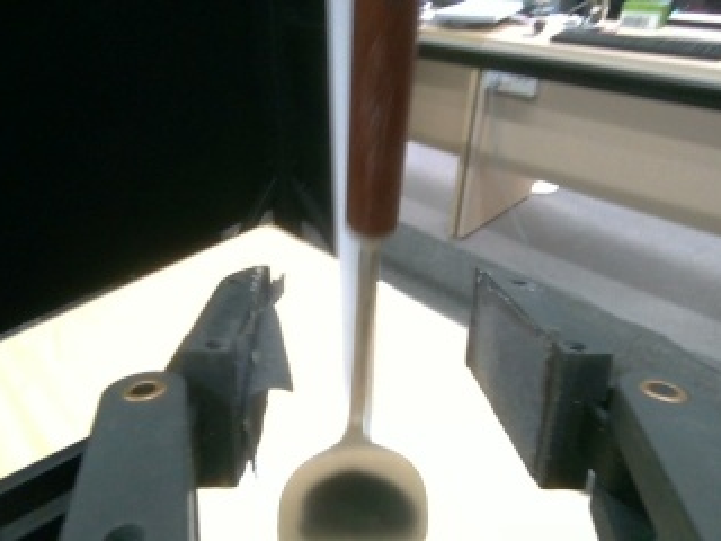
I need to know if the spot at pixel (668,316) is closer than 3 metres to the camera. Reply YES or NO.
YES
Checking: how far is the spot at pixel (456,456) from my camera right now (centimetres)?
Approx. 44.0 centimetres
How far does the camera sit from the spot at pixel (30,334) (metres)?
Approx. 0.546 metres
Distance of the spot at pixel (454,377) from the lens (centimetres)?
Approx. 51.7 centimetres
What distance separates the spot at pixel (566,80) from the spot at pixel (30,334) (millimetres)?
Approx. 1100 millimetres
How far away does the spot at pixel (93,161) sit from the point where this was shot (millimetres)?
Approx. 1227 millimetres
